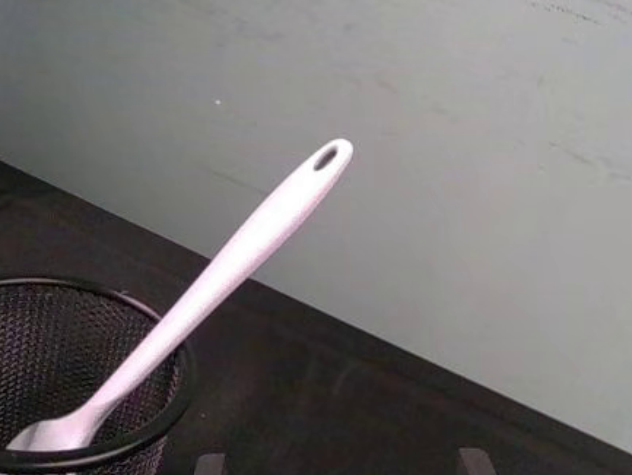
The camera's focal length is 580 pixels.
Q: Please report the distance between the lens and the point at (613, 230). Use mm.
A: 654 mm
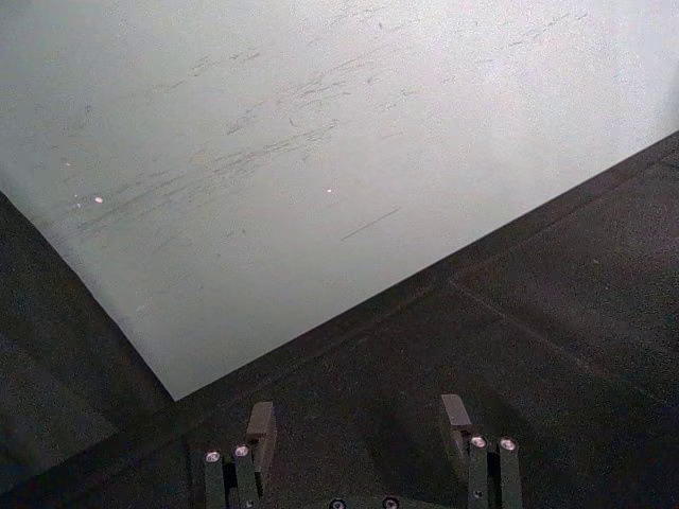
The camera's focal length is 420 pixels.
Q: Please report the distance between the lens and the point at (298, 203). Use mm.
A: 707 mm
